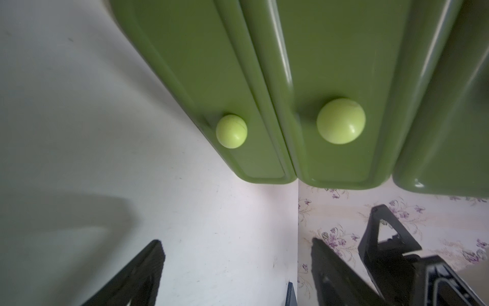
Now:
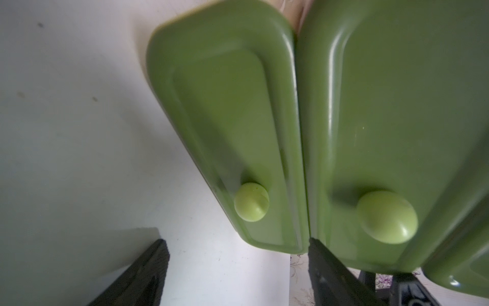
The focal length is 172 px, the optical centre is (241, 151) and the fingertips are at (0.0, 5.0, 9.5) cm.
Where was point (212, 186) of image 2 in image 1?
[199, 125]
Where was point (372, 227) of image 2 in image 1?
[327, 133]
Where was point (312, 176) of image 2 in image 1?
[277, 99]
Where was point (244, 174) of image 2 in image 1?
[222, 108]
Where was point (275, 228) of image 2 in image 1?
[263, 161]
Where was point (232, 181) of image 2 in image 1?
[213, 115]
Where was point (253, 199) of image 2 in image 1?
[230, 126]
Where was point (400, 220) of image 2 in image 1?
[349, 120]
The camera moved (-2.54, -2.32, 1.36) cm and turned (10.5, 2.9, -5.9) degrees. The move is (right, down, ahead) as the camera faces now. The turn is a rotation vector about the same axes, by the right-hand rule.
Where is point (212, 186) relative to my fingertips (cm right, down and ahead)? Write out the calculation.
In image 1: (199, 125)
Lens distortion: small, but non-square pixels can throw off triangulation
Depth: about 12.8 cm
Right of the camera = (x - centre x) * depth / focal length = (212 - 241) * 12.8 / 172 = -2.2 cm
Down from the camera = (y - centre y) * depth / focal length = (186 - 151) * 12.8 / 172 = 2.6 cm
Offset = (right, down, depth) - fingertips = (-2.2, 2.6, 12.8) - (0.0, 5.0, 9.5) = (-2.2, -2.4, 3.3) cm
Between the fingers? no
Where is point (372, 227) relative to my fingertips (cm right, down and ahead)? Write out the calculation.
In image 1: (327, 133)
Lens distortion: small
Corrected for the turn = (327, 133) rotated by (-10.5, -2.9, 5.9) degrees = (316, 173)
Disparity in x = 316 - 372 = -56 px
Pixels from centre = 316 - 241 = 75 px
Depth = (focal length * move right - pixels from centre * move ahead) / disparity = (172 * (-2.54) - 75 * 1.36) / (-56) = (-436.88 - 102) / (-56) = -538.88 / (-56) = 9.6 cm
Right of the camera: about 7.4 cm
Down from the camera: about 4.0 cm
Offset = (right, down, depth) - fingertips = (7.4, 4.0, 9.6) - (0.0, 5.0, 9.5) = (7.4, -1.0, 0.1) cm
Between the fingers? no
